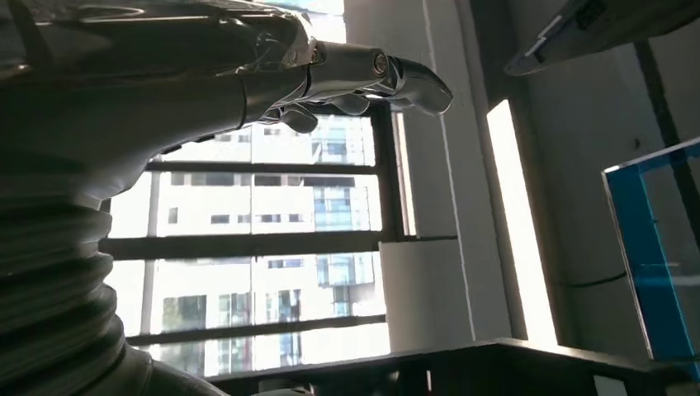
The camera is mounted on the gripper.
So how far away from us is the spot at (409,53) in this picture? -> 2.406 meters
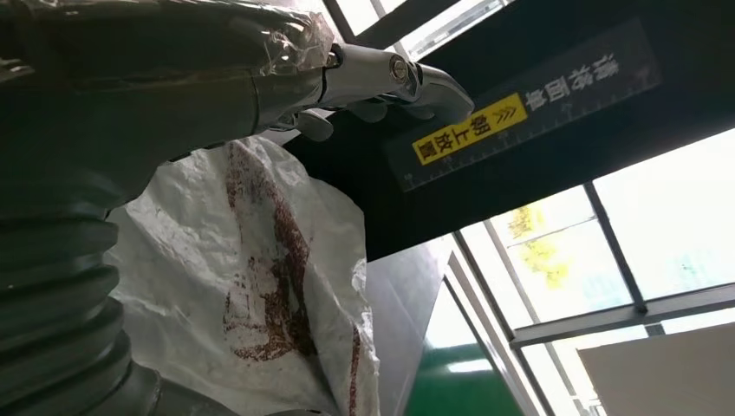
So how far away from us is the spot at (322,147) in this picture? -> 0.334 meters
